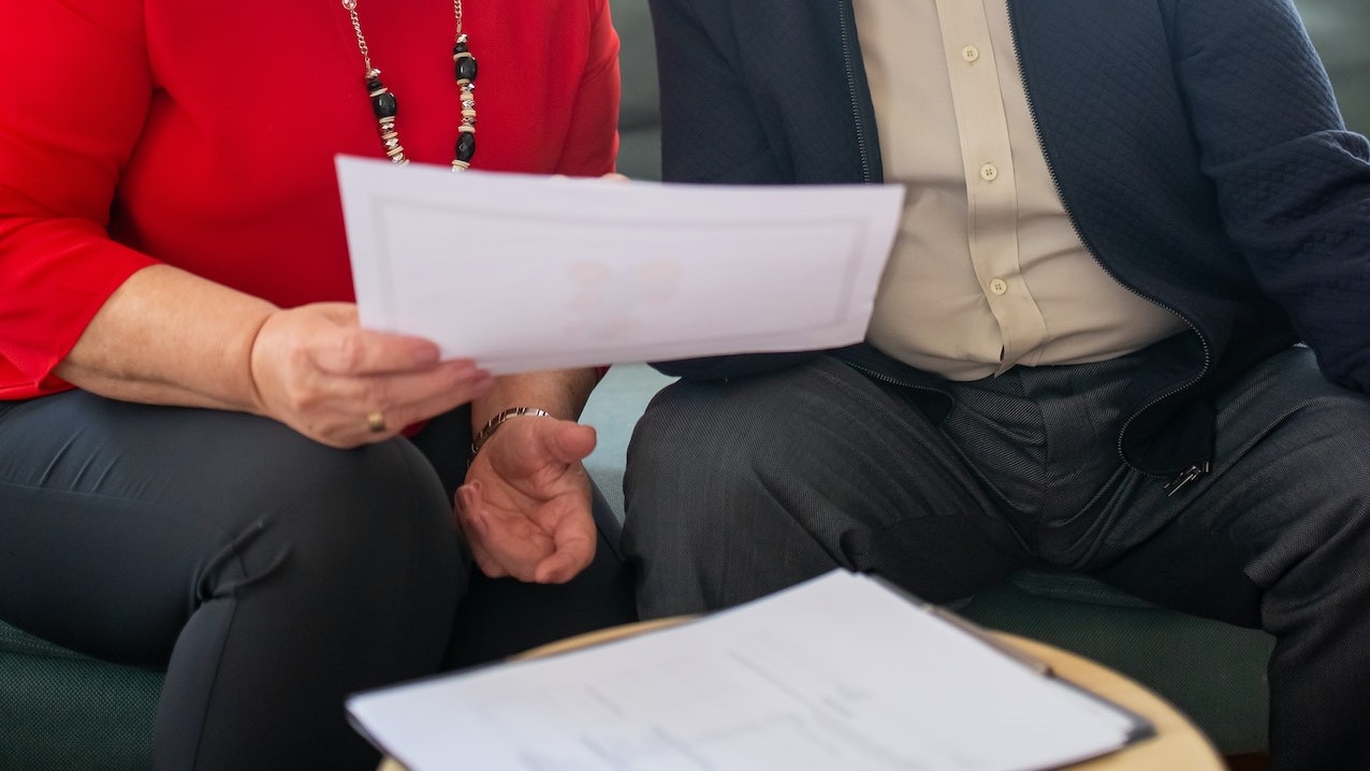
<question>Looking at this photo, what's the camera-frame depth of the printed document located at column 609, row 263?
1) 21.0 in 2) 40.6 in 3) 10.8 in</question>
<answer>2)</answer>
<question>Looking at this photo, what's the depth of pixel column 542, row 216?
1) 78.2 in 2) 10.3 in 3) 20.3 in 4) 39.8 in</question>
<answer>4)</answer>
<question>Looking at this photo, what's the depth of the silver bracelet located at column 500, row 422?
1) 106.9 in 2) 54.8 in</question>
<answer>2)</answer>
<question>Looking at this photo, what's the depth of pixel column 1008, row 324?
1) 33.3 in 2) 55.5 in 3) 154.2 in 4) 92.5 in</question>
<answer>2)</answer>
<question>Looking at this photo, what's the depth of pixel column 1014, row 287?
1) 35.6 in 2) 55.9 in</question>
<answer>2)</answer>
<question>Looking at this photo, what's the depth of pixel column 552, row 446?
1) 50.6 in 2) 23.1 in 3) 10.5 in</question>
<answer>1)</answer>
